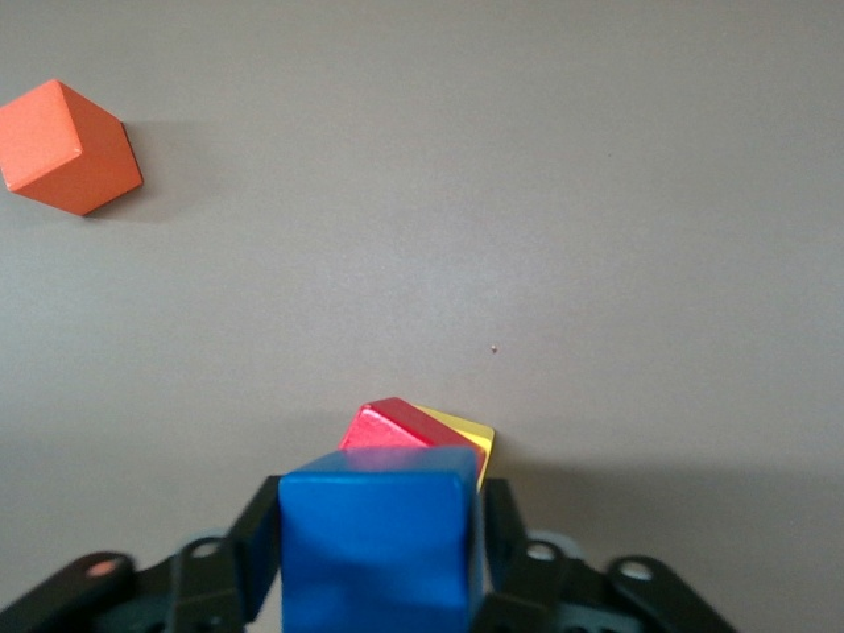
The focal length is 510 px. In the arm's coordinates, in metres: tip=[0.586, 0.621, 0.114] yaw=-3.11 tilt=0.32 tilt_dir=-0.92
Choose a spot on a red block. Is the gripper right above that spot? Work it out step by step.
Red block: pixel (391, 427)
Spot straight below the gripper: (391, 504)
Error right in the image: about -0.005 m
Error up in the image: about 0.023 m
Image right, in the arm's axes = (cos(yaw), sin(yaw)) = (cos(-3.11), sin(-3.11)) = (-1.000, -0.032)
Image up, in the arm's axes = (-sin(yaw), cos(yaw)) = (0.032, -1.000)
Move = error right * image right + error up * image up = -0.005 * (-1.000, -0.032) + 0.023 * (0.032, -1.000) = (0.006, -0.023) m
New position = tip + move = (0.586, 0.621) + (0.006, -0.023) = (0.592, 0.598) m
Distance to move = sqrt(0.006^2 + (-0.023)^2) = 0.024 m
Lined up (within 0.02 m)? 0.024 >= 0.02, so no
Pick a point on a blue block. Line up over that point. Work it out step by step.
Blue block: pixel (380, 541)
Spot straight below the gripper: (391, 504)
Error right in the image: about 0.005 m, ignoring height (the point only appears left of the landing spot because of the viewpoint)
Error up in the image: about -0.003 m
Image right, in the arm's axes = (cos(yaw), sin(yaw)) = (cos(-3.11), sin(-3.11)) = (-1.000, -0.032)
Image up, in the arm's axes = (-sin(yaw), cos(yaw)) = (0.032, -1.000)
Move = error right * image right + error up * image up = 0.005 * (-1.000, -0.032) + (-0.003) * (0.032, -1.000) = (-0.005, 0.003) m
New position = tip + move = (0.586, 0.621) + (-0.005, 0.003) = (0.581, 0.624) m
Distance to move = sqrt((-0.005)^2 + 0.003^2) = 0.006 m
Lined up before moving (within 0.02 m)? 0.006 < 0.02, so yes
